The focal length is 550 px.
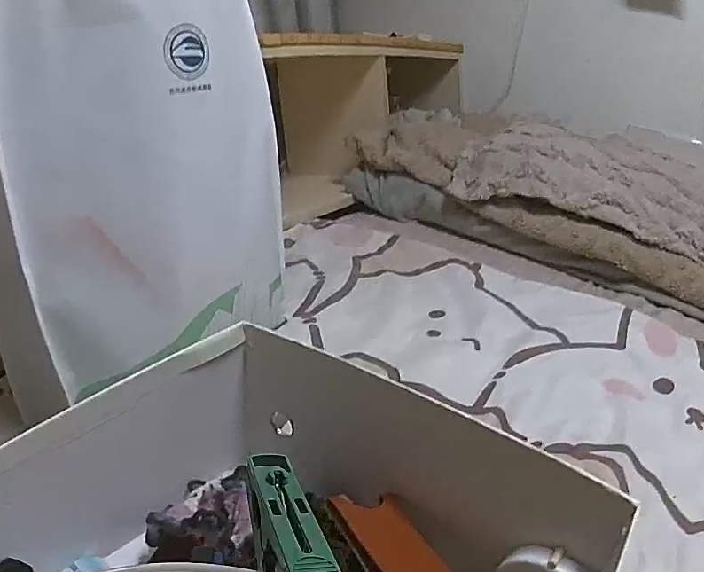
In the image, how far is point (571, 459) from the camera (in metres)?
0.401

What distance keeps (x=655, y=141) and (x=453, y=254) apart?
48.0cm

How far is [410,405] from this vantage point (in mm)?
289

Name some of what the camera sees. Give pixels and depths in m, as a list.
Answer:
- box (406, 402): 0.290 m

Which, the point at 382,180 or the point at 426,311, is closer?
the point at 426,311

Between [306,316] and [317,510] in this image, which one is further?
[306,316]

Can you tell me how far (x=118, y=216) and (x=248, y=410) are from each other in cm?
16.5

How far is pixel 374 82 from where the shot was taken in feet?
3.163

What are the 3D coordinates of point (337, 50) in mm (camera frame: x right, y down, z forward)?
(-11, -385, 833)

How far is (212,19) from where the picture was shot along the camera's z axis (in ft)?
1.250

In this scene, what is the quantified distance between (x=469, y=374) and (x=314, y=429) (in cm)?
20.7

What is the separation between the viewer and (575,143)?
2.554ft

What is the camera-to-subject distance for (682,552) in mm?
308

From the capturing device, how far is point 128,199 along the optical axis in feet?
1.179

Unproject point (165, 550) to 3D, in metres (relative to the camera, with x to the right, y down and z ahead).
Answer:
(-0.104, 0.146, 0.268)

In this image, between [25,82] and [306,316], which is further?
[306,316]

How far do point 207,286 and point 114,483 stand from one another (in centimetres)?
18.8

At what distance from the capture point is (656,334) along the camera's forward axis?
572mm
